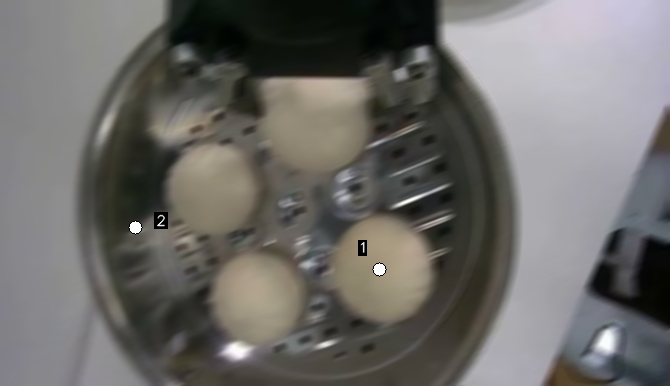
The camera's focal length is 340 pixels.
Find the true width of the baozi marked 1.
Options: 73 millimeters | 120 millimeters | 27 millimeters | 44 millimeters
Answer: 73 millimeters
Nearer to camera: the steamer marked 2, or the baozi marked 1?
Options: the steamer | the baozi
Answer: the baozi
